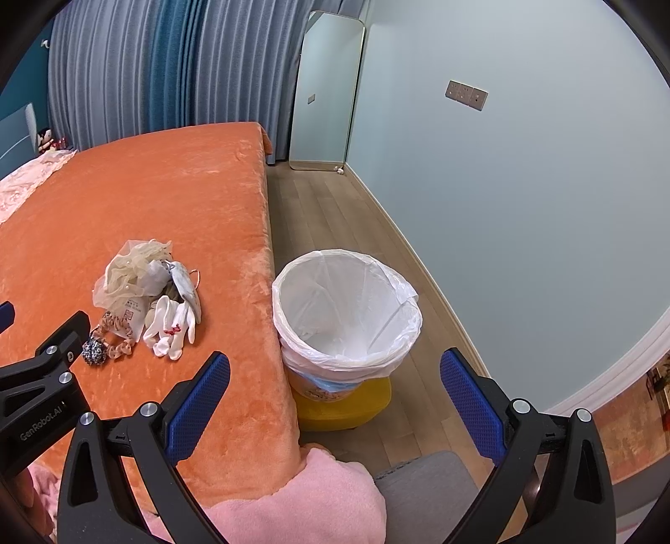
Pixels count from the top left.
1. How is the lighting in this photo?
Bright and fairly even
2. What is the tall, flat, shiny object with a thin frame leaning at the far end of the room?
It is a full-length mirror.
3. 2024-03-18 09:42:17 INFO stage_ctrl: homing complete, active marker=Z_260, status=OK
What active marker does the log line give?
Z_260
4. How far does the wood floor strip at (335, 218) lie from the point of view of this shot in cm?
155.0 cm
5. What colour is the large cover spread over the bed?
Orange
